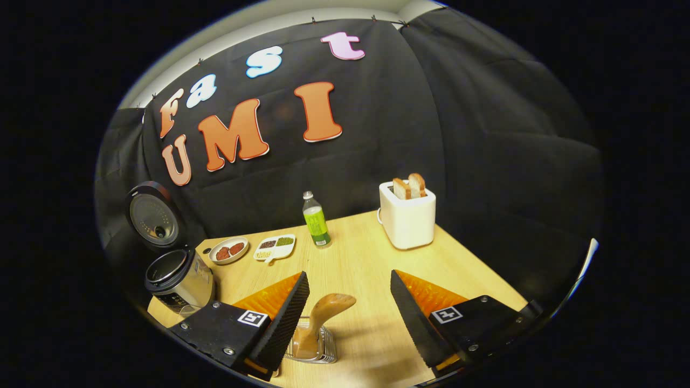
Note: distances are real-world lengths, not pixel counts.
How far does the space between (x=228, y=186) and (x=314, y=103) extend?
58.4 centimetres

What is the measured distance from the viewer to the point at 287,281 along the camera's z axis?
122mm

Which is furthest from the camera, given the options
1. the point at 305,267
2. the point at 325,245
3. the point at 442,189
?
the point at 442,189

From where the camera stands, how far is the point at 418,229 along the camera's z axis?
0.40 meters

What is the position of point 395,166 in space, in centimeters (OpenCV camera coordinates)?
(21.3, -15.6, 72.0)

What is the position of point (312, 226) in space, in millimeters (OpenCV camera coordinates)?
(-103, 99, 513)

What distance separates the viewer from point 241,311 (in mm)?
64

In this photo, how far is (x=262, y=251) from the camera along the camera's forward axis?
21.93 inches

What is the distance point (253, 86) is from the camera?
1.719 feet

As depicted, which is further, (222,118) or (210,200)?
(210,200)

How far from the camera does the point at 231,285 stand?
37.9 cm

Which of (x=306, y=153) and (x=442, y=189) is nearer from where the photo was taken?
(x=306, y=153)

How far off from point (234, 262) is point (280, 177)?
449 millimetres

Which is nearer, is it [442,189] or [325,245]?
[325,245]

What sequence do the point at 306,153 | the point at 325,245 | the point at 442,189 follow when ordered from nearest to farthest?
the point at 325,245, the point at 306,153, the point at 442,189

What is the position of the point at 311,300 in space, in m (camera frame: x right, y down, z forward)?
(-0.079, 0.262, 0.320)

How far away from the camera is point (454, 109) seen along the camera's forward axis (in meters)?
0.55

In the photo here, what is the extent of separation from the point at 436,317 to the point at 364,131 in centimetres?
70.7

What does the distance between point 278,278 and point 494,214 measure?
2.699 feet

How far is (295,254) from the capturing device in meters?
0.53

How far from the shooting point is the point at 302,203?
2.458 ft

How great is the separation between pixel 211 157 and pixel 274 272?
2.222 feet

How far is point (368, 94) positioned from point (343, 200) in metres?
0.55
